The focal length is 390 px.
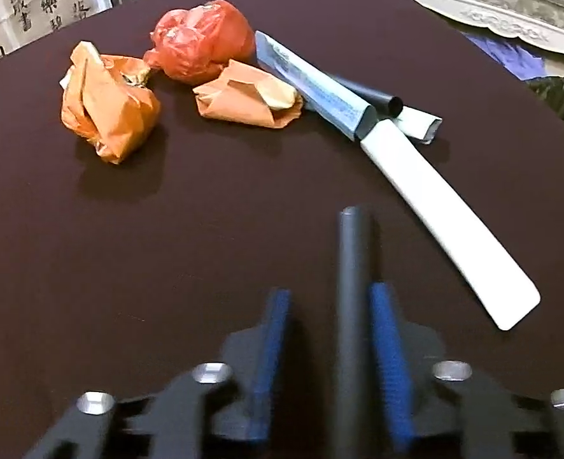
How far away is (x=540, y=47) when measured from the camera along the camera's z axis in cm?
119.9

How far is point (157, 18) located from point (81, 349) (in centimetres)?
28.3

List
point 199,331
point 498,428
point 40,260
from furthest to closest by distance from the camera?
point 40,260
point 199,331
point 498,428

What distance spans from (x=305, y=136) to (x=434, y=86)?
83mm

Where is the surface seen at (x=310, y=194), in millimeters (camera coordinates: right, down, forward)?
(11, -14, 157)

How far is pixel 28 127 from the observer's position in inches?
8.65

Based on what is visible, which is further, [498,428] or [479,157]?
[479,157]

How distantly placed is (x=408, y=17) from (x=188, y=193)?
213mm

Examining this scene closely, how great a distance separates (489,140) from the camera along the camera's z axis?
166mm

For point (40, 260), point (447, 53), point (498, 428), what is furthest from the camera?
point (447, 53)

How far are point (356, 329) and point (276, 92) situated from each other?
0.388 feet

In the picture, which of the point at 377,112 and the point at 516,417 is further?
the point at 377,112

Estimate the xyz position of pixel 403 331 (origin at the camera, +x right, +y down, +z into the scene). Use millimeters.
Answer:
(30, 26, 93)

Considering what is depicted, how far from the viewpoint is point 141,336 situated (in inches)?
5.05

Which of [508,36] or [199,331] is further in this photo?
[508,36]

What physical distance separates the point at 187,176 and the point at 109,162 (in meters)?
0.049

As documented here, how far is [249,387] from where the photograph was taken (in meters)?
0.080

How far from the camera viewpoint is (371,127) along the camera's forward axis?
6.13 inches

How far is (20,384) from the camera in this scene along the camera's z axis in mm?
119

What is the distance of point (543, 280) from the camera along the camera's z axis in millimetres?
121

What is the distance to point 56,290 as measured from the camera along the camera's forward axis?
0.142 m

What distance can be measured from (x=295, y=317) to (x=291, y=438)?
4.0 cm

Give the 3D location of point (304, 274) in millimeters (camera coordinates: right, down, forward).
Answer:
(8, 16, 136)
